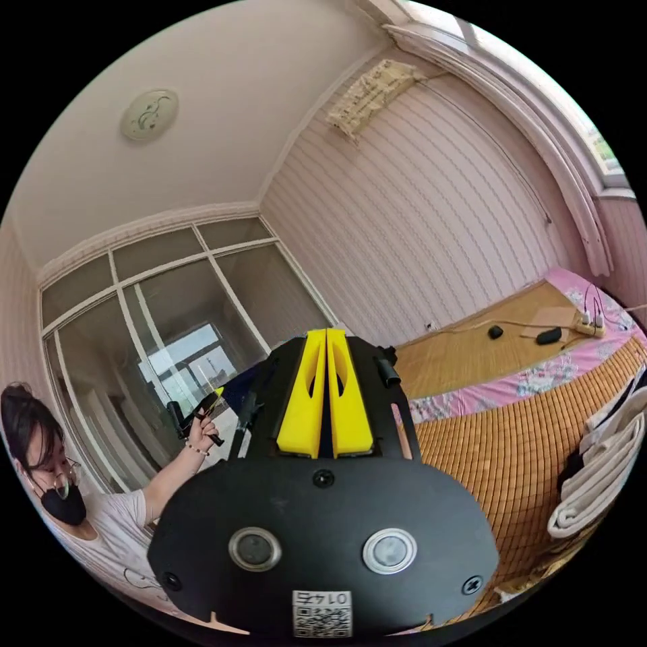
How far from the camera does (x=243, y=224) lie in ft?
7.12

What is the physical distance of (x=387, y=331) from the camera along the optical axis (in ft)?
6.62

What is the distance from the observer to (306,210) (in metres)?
1.92

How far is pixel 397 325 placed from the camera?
1921 mm

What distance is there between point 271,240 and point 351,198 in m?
1.17

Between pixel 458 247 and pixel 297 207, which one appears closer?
pixel 458 247

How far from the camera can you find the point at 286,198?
1984mm

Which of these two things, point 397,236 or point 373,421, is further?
point 397,236

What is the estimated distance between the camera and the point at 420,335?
5.921ft

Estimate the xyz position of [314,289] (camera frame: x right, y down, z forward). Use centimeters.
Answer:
(-13.9, -51.7, 232.6)

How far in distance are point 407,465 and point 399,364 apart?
166.5 centimetres

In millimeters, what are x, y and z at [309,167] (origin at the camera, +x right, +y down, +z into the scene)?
(-173, -1793, 1629)

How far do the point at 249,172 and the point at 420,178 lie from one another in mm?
1914

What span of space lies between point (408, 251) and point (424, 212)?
0.38 meters

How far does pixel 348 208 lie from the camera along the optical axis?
1.65 m

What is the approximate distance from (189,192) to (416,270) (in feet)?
8.34

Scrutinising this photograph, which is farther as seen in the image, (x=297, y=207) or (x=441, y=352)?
(x=297, y=207)

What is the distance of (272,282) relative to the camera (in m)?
2.17

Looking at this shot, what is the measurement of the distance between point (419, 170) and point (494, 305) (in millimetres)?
1284

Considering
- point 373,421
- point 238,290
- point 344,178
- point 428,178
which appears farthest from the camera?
point 238,290

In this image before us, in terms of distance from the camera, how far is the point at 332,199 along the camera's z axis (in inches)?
66.31

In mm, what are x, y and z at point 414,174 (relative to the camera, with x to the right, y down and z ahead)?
(740, -1306, 1158)

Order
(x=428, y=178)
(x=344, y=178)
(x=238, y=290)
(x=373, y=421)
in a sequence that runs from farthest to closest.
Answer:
(x=238, y=290)
(x=344, y=178)
(x=428, y=178)
(x=373, y=421)
